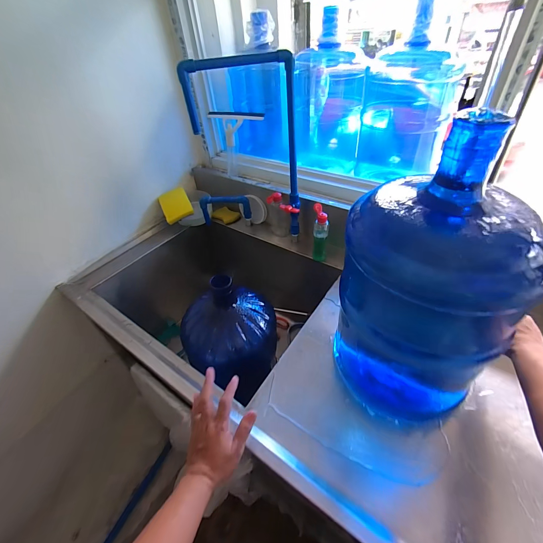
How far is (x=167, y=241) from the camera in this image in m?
1.062

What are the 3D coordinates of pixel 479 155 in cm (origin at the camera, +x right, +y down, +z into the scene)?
(22.3, -12.5, 28.4)

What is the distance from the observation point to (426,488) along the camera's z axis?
46.1 centimetres

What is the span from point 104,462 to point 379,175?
1510mm

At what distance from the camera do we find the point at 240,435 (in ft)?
1.544

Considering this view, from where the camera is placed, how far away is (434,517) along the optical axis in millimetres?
452

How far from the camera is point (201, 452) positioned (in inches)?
18.23

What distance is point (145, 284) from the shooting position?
3.389ft

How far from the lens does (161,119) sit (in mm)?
966

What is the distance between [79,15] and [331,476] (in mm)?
1192

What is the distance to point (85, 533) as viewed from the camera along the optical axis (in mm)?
1036

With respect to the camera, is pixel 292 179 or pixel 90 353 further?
pixel 90 353

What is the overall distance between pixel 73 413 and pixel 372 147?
4.691 ft

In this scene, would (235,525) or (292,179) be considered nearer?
(292,179)

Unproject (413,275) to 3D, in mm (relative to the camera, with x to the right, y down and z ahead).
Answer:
(171, 4, 330)

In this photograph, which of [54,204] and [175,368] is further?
[54,204]

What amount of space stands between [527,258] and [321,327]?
43.2 centimetres

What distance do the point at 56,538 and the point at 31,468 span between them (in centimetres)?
26.4

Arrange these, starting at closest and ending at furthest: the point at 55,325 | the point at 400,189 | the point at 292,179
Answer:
the point at 400,189 → the point at 292,179 → the point at 55,325

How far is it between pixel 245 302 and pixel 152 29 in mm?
898

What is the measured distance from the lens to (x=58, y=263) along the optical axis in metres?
0.824

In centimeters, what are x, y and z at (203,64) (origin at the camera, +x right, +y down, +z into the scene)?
(-14.5, -44.3, 57.2)

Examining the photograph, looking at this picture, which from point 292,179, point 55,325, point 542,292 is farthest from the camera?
point 55,325
